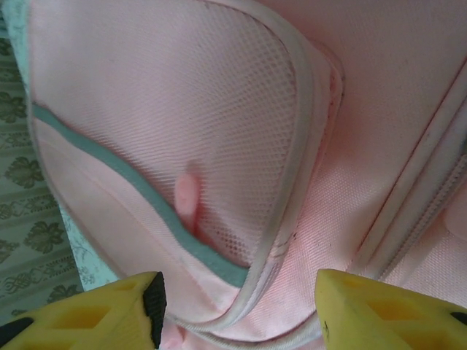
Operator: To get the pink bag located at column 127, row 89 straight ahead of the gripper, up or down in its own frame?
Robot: The gripper should go up.
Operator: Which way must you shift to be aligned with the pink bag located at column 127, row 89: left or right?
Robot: That's left.
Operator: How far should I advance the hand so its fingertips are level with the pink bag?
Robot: It's 7.6 cm.
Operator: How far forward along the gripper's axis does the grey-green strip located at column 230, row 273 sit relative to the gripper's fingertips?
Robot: Something like 1.4 cm.
